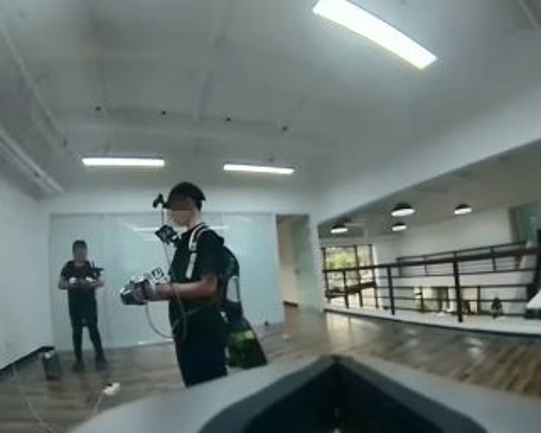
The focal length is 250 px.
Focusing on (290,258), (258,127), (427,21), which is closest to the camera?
(427,21)

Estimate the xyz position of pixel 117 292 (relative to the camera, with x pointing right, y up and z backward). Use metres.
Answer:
(-2.467, -1.134, -3.842)

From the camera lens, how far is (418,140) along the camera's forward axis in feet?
10.136

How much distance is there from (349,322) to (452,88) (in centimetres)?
377.9

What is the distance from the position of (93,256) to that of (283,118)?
12.184 ft

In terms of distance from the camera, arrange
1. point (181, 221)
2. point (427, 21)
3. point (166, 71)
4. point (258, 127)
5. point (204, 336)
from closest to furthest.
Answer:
1. point (204, 336)
2. point (181, 221)
3. point (427, 21)
4. point (166, 71)
5. point (258, 127)

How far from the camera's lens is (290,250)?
226.81 inches

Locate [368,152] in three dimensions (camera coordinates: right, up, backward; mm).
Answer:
(1594, 1105, -4032)

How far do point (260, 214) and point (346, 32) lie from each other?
11.037ft

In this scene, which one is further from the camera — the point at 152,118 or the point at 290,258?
the point at 290,258

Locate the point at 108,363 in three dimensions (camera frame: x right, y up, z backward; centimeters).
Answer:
(-217.7, -180.1, -288.3)

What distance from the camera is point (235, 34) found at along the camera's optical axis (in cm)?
247.2

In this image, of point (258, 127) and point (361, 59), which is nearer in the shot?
point (361, 59)

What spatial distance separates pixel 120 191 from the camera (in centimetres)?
421.8

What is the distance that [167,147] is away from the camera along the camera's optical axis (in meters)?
4.391

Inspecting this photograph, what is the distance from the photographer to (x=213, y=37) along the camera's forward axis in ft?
8.193

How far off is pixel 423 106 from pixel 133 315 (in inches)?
208.57

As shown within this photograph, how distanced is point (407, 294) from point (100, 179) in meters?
5.440

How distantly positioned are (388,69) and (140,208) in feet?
13.965

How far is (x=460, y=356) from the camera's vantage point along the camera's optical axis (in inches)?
68.45

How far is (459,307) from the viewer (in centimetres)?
240.2

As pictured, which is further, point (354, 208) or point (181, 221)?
point (354, 208)

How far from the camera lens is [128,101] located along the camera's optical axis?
3334mm
